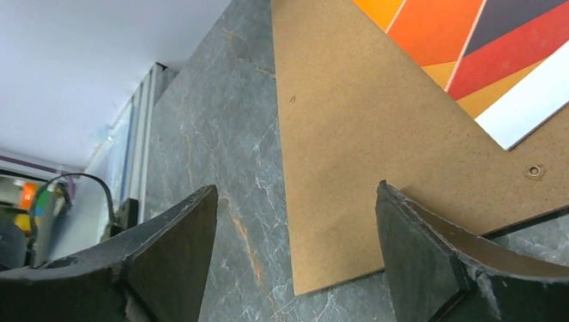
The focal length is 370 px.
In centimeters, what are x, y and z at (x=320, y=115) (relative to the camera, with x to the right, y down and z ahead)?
(2.0, -2.5, 20.2)

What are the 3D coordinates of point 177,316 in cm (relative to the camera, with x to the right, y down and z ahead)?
(-2.8, 4.1, 10.1)

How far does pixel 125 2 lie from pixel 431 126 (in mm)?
433

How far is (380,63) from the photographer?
0.18m

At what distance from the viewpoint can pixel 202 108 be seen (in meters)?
0.34

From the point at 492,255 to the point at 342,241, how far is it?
93 millimetres

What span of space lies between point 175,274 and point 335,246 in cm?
8.6

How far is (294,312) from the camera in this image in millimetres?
180

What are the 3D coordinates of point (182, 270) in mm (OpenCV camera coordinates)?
(-28, 30, 105)

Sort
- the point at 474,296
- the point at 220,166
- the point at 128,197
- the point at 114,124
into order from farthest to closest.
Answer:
the point at 114,124, the point at 128,197, the point at 220,166, the point at 474,296

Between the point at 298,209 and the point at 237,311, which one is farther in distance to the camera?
the point at 237,311

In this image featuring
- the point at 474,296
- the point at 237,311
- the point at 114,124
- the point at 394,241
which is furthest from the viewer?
the point at 114,124

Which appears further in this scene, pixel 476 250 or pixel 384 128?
pixel 384 128

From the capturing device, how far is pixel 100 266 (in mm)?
71

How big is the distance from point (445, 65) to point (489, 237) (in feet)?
0.23

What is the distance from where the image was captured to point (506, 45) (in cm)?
13.1

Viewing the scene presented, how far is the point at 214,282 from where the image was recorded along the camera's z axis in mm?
242

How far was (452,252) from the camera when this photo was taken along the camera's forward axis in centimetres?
7.9

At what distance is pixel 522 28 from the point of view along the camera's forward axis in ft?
0.42

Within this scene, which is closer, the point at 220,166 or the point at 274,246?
the point at 274,246

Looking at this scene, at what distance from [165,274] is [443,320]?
65 millimetres

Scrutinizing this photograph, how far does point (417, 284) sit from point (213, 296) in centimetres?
17.1

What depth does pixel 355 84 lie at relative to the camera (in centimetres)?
18.9
